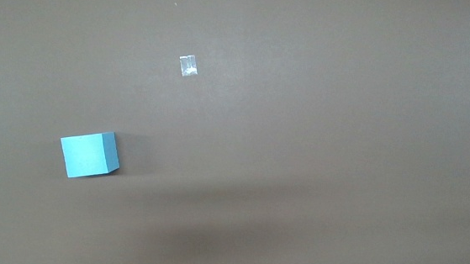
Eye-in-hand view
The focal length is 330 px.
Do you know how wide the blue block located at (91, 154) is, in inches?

3.0 inches.

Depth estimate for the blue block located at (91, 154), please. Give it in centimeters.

47.5 centimeters.

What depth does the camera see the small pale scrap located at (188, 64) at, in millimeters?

507 millimeters.

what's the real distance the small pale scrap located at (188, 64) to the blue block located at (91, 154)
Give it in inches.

7.9 inches.

